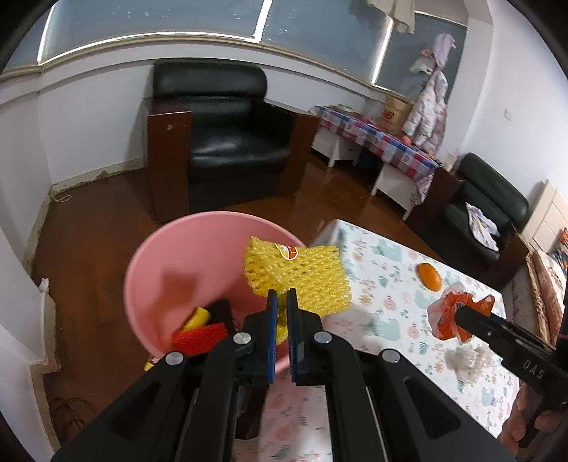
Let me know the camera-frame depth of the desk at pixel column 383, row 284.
317 millimeters.
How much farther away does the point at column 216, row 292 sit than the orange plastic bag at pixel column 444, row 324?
242 millimeters.
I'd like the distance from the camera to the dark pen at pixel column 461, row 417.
No dark pen visible.
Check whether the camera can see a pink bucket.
Yes.
